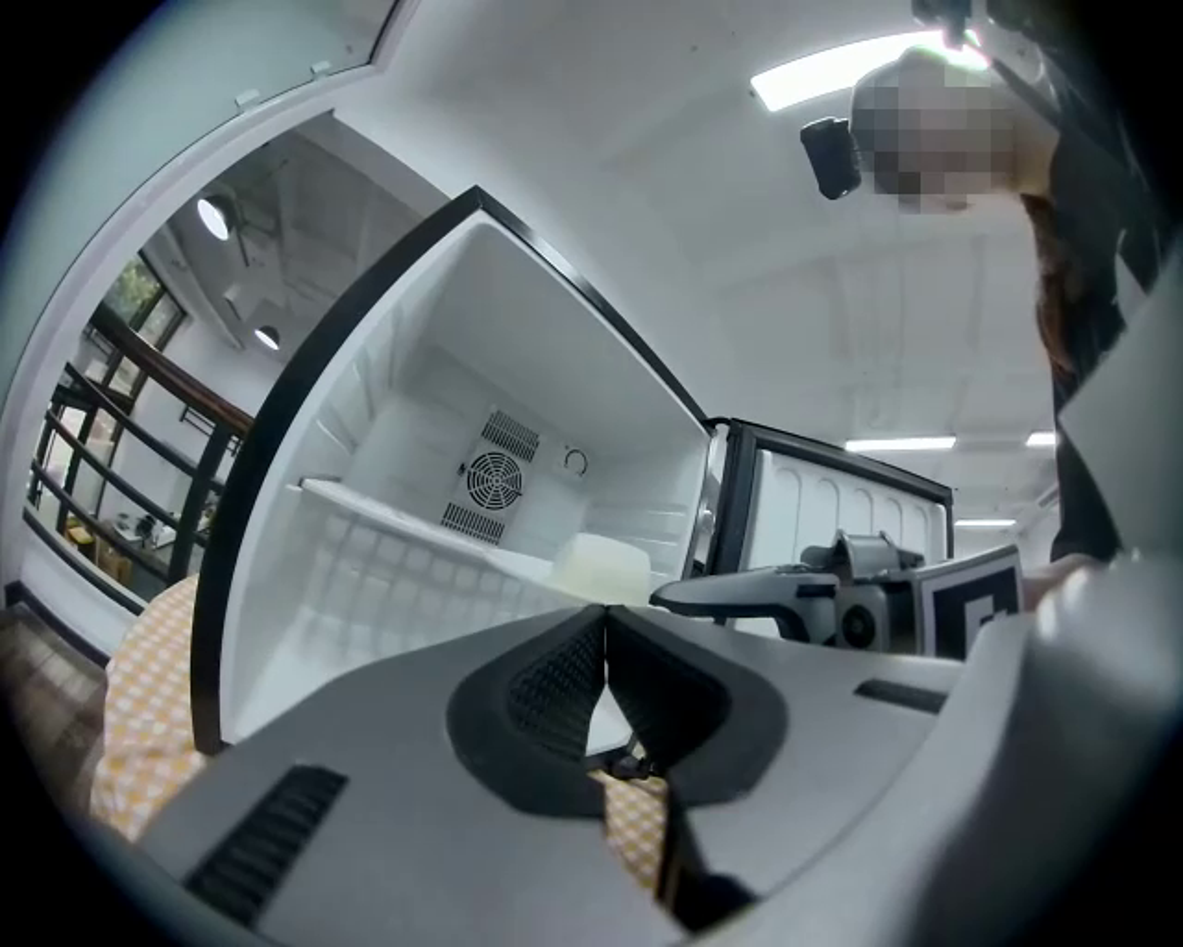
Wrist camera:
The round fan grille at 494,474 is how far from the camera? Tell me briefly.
Measured from the camera, the round fan grille at 494,474 is 15.1 inches away.

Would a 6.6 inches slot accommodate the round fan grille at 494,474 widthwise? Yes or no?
yes

